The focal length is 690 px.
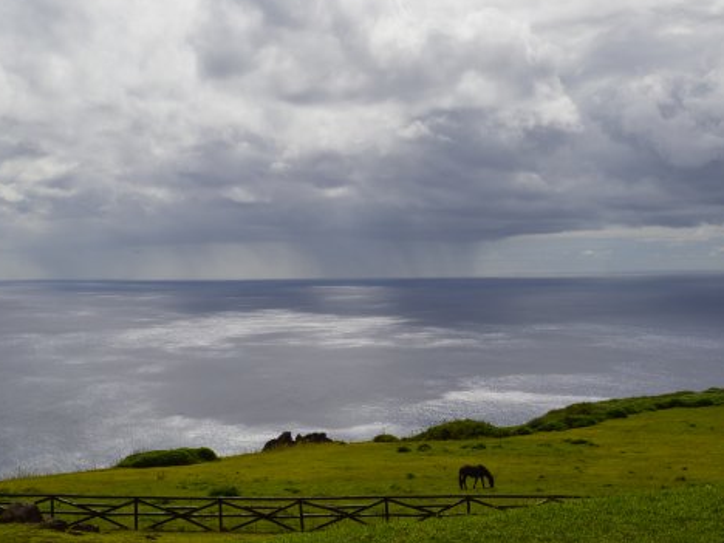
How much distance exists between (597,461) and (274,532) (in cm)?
3054

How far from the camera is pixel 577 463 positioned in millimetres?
55928

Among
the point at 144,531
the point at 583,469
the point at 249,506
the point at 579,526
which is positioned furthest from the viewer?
the point at 583,469

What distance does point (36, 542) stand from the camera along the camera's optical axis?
3123 cm

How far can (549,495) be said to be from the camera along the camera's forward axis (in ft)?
133

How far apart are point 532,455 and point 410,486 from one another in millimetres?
15841

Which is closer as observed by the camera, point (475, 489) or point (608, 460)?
point (475, 489)

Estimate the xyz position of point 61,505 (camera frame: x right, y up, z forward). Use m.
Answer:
(-19.69, -15.29, 45.12)

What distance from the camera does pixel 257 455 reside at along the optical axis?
2732 inches

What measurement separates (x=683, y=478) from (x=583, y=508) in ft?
63.0

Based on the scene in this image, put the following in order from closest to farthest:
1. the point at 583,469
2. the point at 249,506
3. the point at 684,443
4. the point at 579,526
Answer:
the point at 579,526 → the point at 249,506 → the point at 583,469 → the point at 684,443

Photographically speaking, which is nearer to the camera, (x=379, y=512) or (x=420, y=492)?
(x=379, y=512)

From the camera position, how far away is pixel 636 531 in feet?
94.6

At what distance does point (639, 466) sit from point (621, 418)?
29.6m

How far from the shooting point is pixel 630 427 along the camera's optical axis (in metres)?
73.6

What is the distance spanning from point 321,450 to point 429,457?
12483 millimetres

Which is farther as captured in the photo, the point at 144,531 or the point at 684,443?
the point at 684,443

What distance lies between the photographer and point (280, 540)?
99.0 feet

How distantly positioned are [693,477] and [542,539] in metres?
25.2

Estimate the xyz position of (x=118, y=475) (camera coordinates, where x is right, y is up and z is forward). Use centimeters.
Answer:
(-1985, -1664, 5622)

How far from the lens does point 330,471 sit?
183 ft

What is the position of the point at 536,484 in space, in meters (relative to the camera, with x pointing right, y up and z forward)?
(12.04, -14.81, 48.79)

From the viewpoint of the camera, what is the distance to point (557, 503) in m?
34.0
